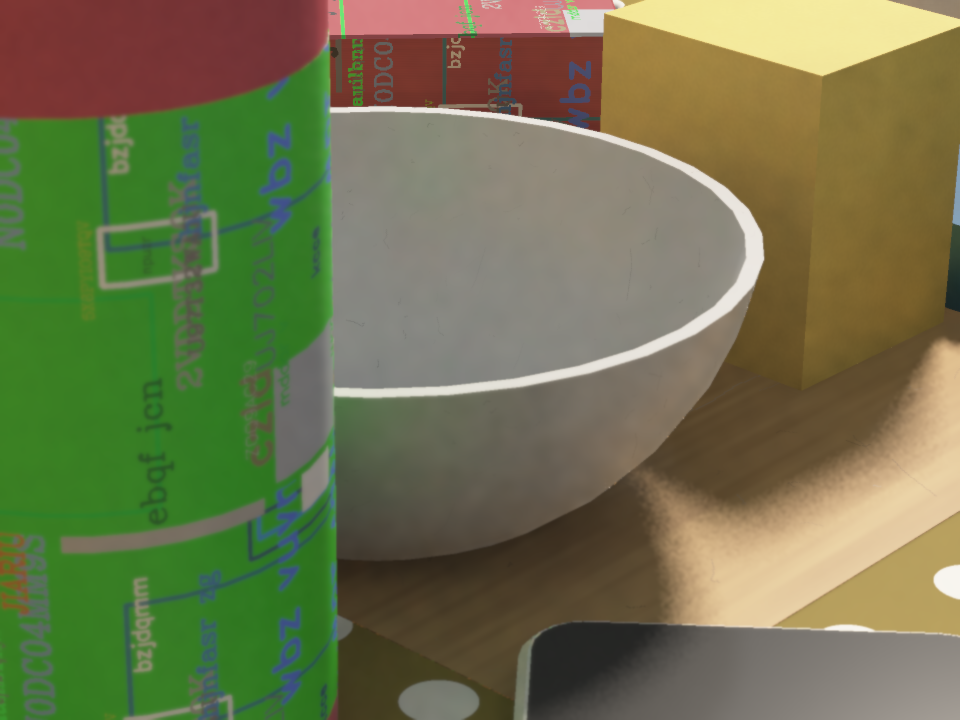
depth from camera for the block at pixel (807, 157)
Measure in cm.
around 50.2 centimetres
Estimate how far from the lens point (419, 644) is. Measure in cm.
around 43.2 centimetres
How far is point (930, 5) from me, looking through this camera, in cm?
around 64.9 centimetres
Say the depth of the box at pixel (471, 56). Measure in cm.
around 63.9 centimetres
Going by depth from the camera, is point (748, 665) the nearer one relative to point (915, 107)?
yes
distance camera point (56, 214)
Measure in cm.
around 32.5 centimetres
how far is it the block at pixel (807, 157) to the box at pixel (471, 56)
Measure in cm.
around 15.5 centimetres
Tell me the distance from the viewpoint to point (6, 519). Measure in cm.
around 34.3 centimetres
